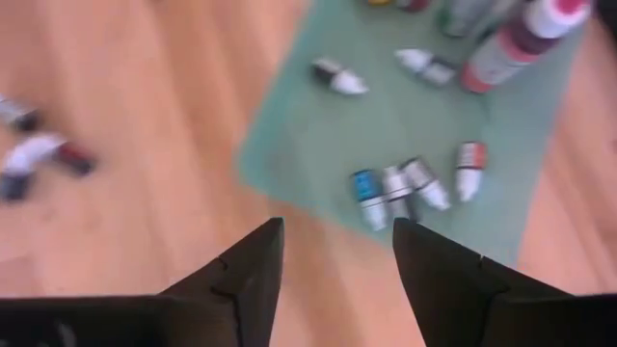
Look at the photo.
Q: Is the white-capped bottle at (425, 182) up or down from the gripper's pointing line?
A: down
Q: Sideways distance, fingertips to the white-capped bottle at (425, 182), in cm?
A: 8.1 centimetres to the right
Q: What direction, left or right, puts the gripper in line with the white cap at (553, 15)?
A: right
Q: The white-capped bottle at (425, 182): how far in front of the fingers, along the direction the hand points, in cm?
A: roughly 13.5 centimetres
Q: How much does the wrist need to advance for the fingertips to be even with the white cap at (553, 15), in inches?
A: roughly 4.5 inches
